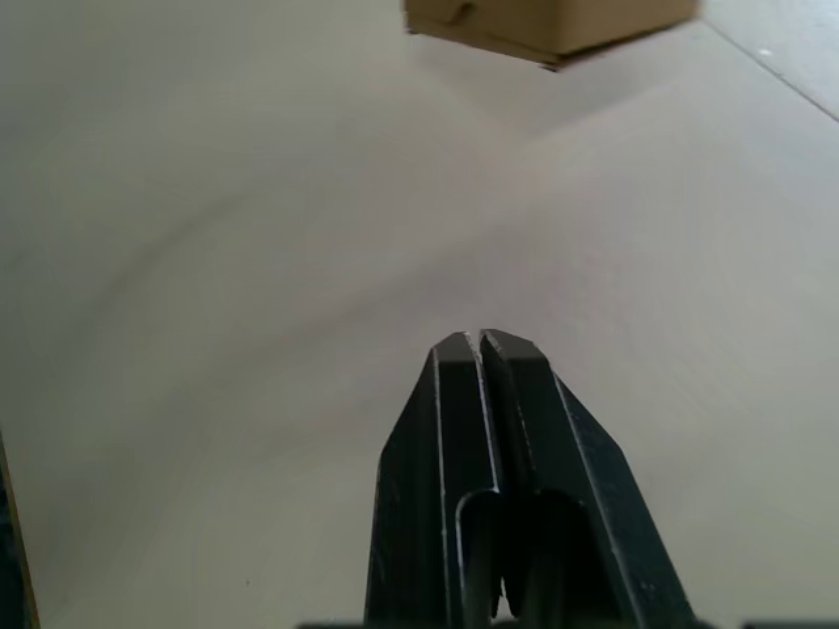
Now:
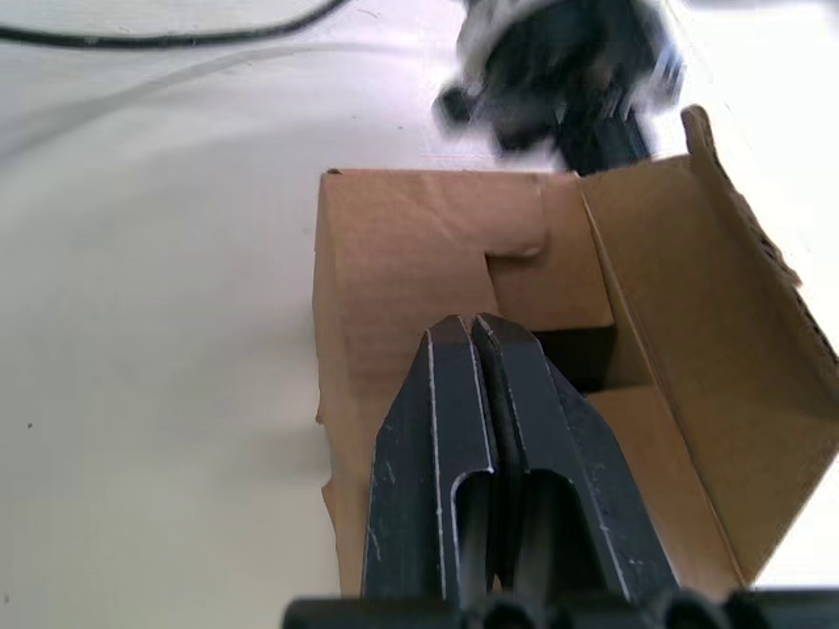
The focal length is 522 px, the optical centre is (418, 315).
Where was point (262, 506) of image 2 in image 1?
[346, 220]
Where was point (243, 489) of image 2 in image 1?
[329, 217]
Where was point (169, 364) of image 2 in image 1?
[248, 179]
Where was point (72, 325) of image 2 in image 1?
[176, 182]
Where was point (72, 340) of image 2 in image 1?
[181, 189]
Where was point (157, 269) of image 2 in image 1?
[209, 136]
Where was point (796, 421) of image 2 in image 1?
out of view
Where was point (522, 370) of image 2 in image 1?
on the gripper
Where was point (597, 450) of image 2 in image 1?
on the gripper
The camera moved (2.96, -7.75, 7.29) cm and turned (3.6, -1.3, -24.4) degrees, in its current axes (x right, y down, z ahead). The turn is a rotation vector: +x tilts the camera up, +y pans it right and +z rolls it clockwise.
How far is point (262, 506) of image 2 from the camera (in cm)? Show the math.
In image 1: (346, 220)
Lens distortion: small
Without the rotation = (346, 220) rotated by (-3.6, 1.3, 24.4) degrees = (397, 234)
Disparity in y = 234 - 506 = -272 px
Pixels from centre = 234 - 315 = -81 px
Depth = (focal length * move down - pixels from centre * move ahead) / disparity = (522 * (-7.75) - (-81) * 7.29) / (-272) = (-4045.5 - (-590.49)) / (-272) = -3455.01 / (-272) = 12.7 cm
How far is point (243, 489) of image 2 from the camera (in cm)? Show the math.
In image 1: (329, 217)
Lens distortion: small
Without the rotation = (329, 217) rotated by (-3.6, 1.3, 24.4) degrees = (383, 225)
Disparity in y = 225 - 489 = -264 px
Pixels from centre = 225 - 315 = -90 px
Depth = (focal length * move down - pixels from centre * move ahead) / disparity = (522 * (-7.75) - (-90) * 7.29) / (-264) = (-4045.5 - (-656.1)) / (-264) = -3389.4 / (-264) = 12.8 cm
